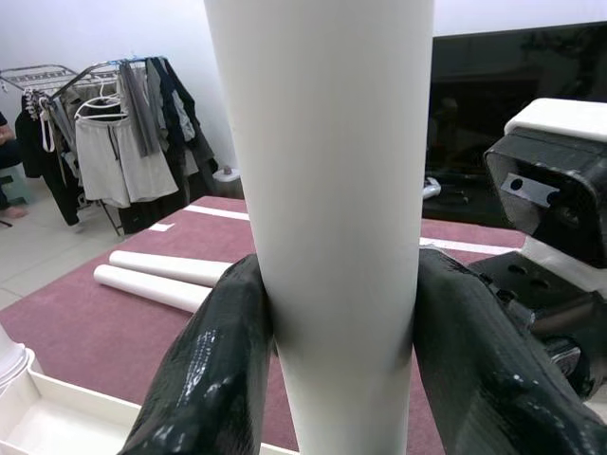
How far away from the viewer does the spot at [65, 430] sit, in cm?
33.0 centimetres
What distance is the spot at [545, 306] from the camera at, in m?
0.137 metres
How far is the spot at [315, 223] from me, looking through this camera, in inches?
2.6 inches
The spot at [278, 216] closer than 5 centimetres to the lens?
no
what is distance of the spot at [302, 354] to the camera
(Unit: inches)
3.3 inches
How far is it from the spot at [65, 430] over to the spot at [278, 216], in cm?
37.1 centimetres
